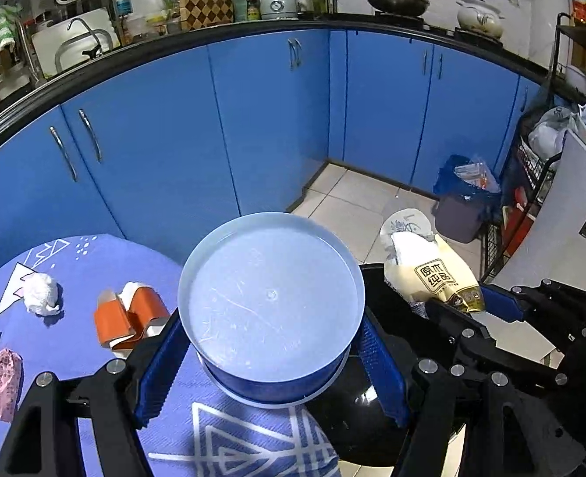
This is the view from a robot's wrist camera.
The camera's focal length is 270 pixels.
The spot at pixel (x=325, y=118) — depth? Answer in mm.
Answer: 1210 millimetres.
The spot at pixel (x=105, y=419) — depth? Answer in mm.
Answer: 44 millimetres.
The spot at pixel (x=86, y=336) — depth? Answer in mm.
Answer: 170 millimetres.
